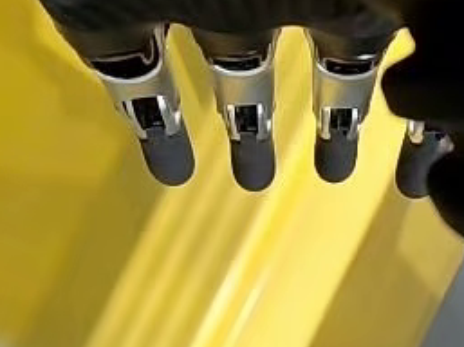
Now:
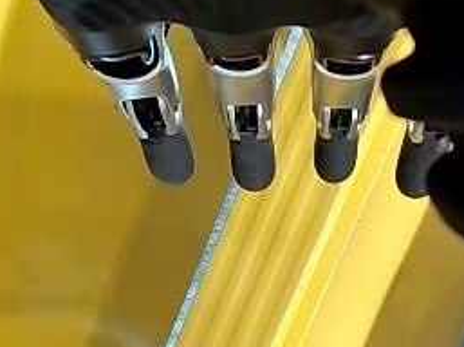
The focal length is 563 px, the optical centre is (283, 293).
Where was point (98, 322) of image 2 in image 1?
out of view
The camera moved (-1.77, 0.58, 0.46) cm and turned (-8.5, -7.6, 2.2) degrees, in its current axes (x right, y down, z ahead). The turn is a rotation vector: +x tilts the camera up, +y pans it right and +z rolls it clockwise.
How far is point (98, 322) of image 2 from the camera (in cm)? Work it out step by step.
Same point in image 1: out of view, so can't triangulate
Estimated depth: about 56.1 cm
